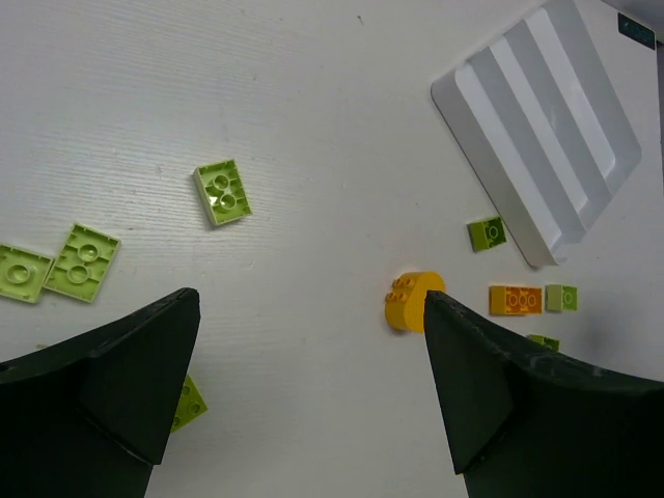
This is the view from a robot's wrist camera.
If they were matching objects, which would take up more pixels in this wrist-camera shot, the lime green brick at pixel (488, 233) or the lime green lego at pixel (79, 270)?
the lime green lego
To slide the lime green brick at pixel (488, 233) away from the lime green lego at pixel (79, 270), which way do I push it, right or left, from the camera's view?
right
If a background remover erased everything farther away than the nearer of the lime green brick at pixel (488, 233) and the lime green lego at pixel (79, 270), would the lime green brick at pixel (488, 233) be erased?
yes
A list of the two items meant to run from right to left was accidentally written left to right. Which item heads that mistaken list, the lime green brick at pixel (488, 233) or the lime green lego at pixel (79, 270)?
the lime green lego
